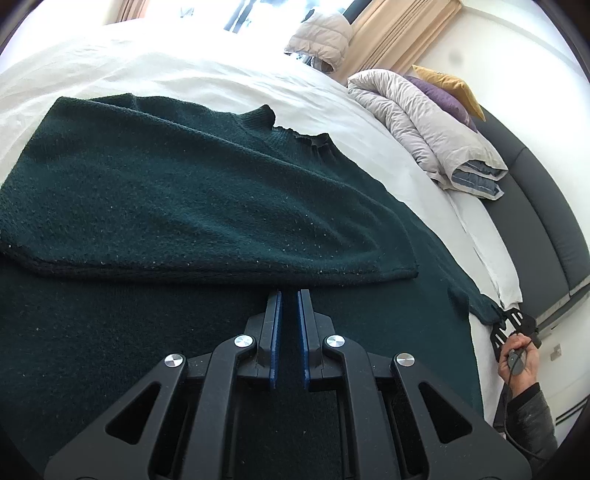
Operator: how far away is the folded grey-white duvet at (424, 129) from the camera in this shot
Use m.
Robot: 0.804 meters.
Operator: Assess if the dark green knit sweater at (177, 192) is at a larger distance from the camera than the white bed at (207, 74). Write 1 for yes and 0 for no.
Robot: 0
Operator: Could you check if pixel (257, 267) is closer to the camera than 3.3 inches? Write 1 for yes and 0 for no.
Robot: 0
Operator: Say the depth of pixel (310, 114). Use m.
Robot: 0.384 meters.
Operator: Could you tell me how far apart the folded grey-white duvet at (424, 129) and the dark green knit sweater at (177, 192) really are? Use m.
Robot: 1.058 meters.
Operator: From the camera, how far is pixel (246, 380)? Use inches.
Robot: 2.5 inches.
